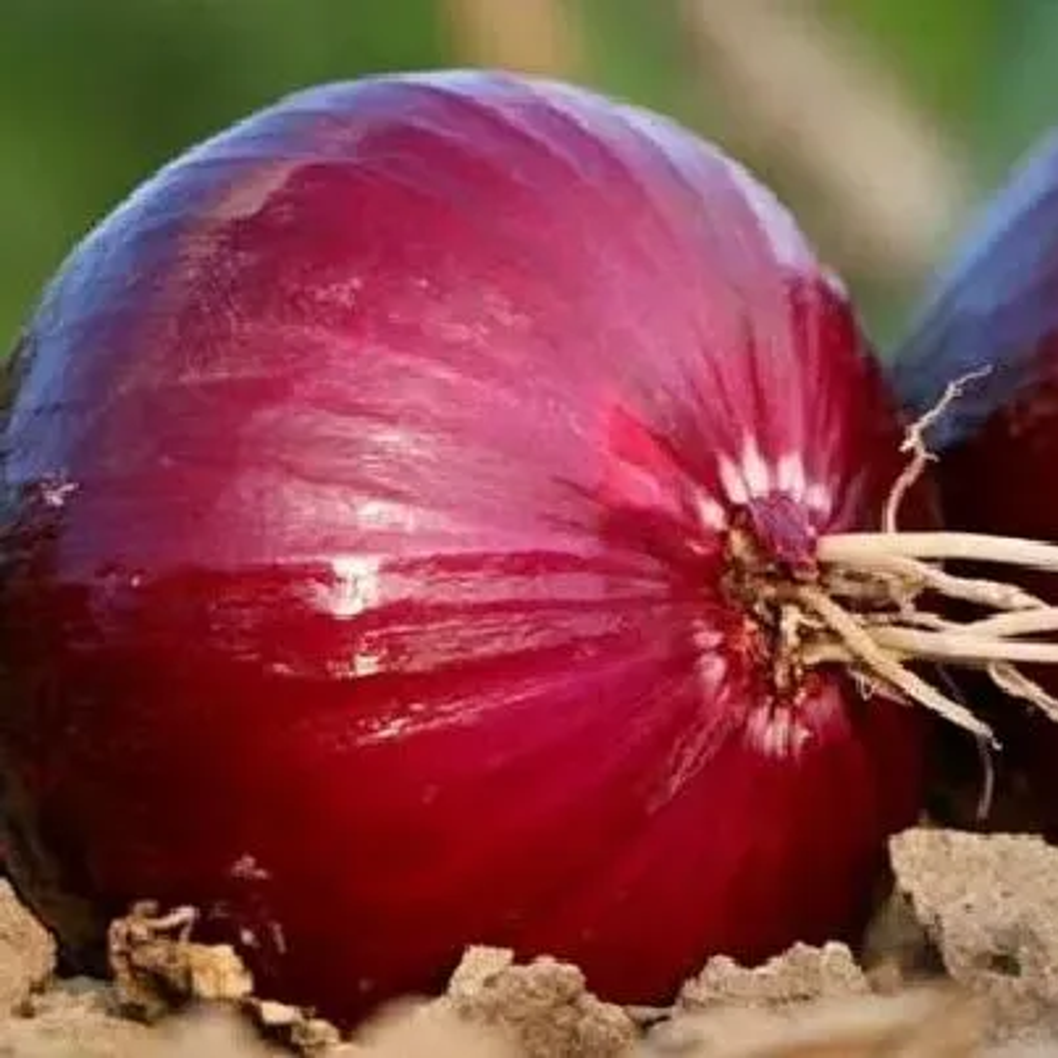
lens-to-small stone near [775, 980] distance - 40 centimetres
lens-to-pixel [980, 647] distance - 42 centimetres
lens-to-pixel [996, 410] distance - 45 centimetres
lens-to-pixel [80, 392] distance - 41 centimetres
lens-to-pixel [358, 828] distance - 40 centimetres
